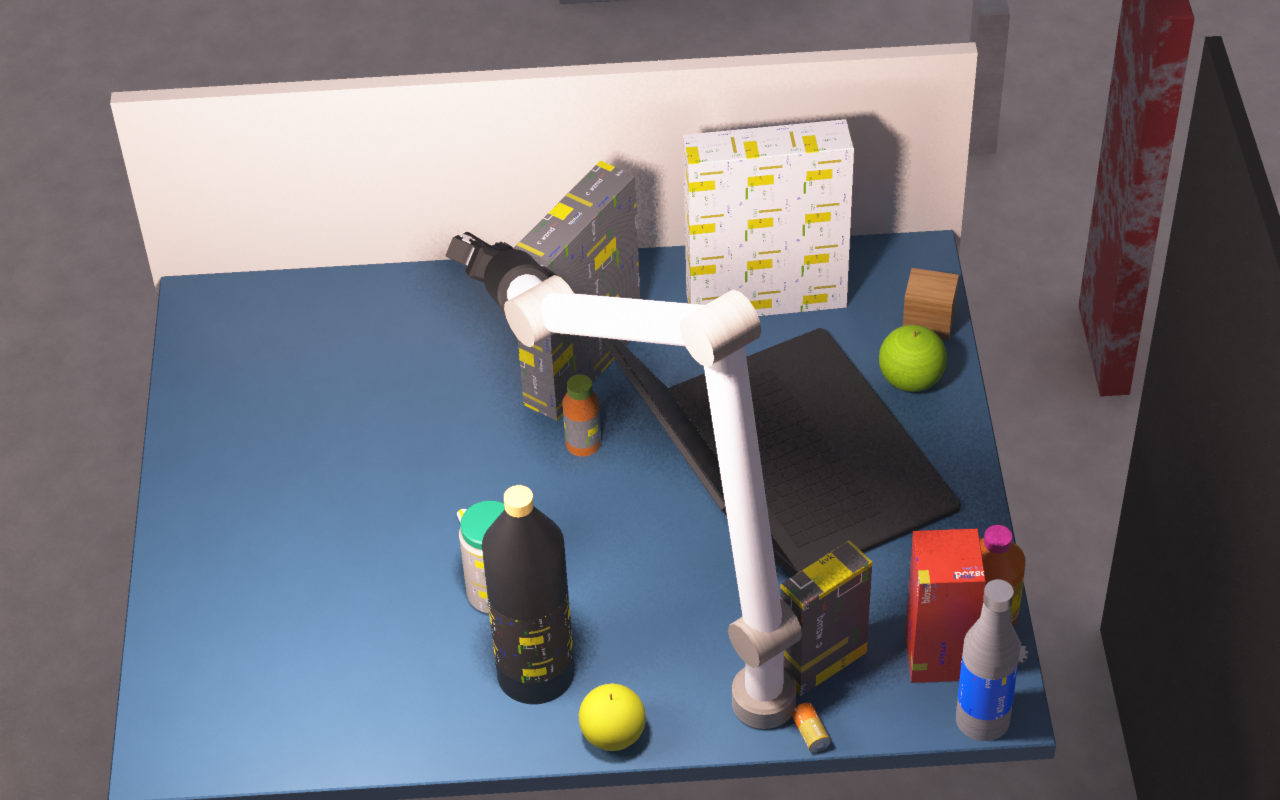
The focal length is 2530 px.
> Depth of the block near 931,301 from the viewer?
3.14 m
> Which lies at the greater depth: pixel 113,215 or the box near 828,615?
pixel 113,215
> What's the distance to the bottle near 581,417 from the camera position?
3.02 m
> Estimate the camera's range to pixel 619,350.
2.94 m
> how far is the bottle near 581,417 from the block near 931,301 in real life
0.47 m
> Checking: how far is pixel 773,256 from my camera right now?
3.15 m
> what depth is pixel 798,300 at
3.21 m
